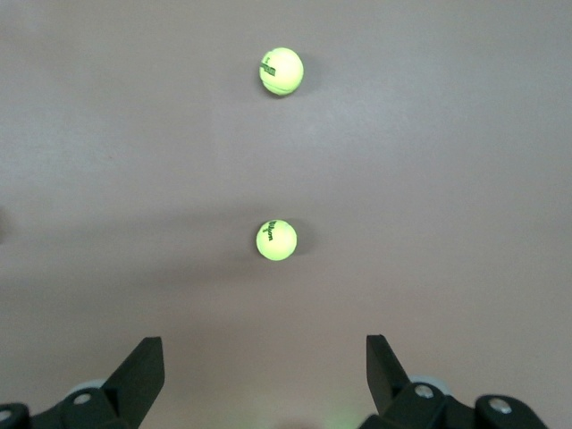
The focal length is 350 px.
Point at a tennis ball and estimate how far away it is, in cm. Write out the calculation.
Pixel: (281, 66)
Edges: (271, 51), (292, 92)
Size in the image = sqrt((292 - 271)^2 + (92 - 51)^2) = 46 px
Real size: about 6.7 cm
Depth = focal length * real size / size in the image = 350 * 6.7 / 46 = 51.0 cm
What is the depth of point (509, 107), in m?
0.585
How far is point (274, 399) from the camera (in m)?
0.689
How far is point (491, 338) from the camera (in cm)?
66.1
